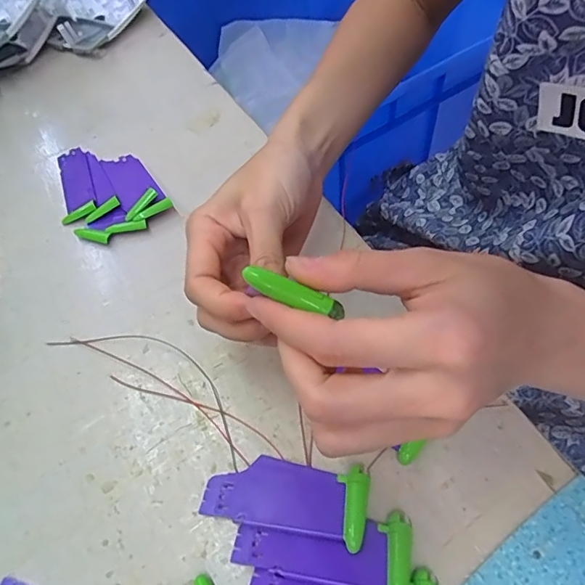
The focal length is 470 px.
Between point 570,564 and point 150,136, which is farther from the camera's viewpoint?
point 150,136

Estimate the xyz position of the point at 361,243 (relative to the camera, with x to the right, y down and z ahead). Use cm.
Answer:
(5.2, -3.7, 35.5)

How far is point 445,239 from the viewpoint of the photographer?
407mm

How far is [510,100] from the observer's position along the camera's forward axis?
0.27m

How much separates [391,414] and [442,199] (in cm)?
33.5

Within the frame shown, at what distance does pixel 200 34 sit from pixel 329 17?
26.3cm

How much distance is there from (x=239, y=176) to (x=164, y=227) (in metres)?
0.12

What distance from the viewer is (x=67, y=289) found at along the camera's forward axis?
0.35m

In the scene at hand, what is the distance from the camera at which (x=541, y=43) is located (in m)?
0.22

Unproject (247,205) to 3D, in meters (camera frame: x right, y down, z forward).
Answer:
(-0.025, -0.047, 0.254)

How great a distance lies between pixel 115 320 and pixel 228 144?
0.18 metres

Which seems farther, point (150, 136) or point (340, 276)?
point (150, 136)

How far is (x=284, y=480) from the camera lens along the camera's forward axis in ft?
0.87

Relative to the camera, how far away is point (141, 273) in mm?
351

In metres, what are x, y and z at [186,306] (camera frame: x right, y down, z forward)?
(-0.076, 0.010, 0.336)

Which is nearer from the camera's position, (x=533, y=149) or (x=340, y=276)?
(x=340, y=276)

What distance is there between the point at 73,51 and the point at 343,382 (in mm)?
478

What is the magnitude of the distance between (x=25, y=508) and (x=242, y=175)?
9.06 inches

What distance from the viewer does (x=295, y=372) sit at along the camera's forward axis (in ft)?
0.60

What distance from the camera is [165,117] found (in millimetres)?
436

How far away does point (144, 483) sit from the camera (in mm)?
275

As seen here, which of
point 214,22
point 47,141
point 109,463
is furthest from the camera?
point 214,22

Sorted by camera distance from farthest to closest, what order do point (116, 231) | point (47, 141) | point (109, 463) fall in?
point (47, 141) → point (116, 231) → point (109, 463)
